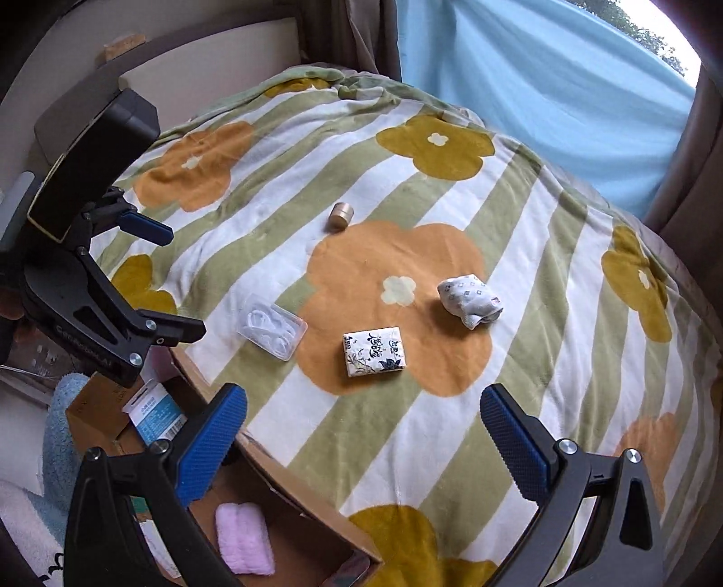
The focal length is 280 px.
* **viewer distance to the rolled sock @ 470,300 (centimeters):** 30.0
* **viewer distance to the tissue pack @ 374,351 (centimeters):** 29.1
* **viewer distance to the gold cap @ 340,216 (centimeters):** 39.5
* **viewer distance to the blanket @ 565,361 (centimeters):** 28.4
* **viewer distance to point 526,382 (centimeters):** 27.5
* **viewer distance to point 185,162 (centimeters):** 45.3
